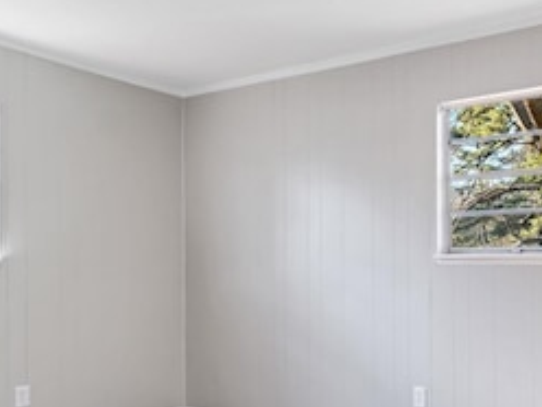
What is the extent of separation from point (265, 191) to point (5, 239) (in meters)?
1.68

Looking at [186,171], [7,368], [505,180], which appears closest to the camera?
[505,180]

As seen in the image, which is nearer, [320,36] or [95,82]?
[320,36]

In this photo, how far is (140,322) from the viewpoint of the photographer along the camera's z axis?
5.07 meters

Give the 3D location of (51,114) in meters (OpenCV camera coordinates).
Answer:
(-1.39, -0.56, 4.76)

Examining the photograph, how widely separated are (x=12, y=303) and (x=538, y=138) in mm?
3446

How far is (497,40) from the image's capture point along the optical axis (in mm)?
3672

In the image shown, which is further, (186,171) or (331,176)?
(186,171)

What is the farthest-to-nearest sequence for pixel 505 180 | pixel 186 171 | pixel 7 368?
pixel 186 171 > pixel 7 368 > pixel 505 180

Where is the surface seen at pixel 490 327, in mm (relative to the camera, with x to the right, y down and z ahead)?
(1305, 728, 3504)

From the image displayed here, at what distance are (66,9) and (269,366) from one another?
2596mm

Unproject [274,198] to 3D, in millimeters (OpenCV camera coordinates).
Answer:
(62, -28, 4797)

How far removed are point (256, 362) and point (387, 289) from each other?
1.30 metres

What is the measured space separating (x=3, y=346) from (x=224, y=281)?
151cm

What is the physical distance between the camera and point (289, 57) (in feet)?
14.9

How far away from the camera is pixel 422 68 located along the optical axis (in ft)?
13.2

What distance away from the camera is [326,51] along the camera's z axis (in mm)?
4356

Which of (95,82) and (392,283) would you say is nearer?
(392,283)

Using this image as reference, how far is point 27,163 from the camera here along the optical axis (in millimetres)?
4604

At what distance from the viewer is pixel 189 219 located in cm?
540

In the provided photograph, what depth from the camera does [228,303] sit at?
5.03 metres

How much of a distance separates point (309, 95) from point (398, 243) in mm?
1316

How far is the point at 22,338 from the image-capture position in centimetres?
445
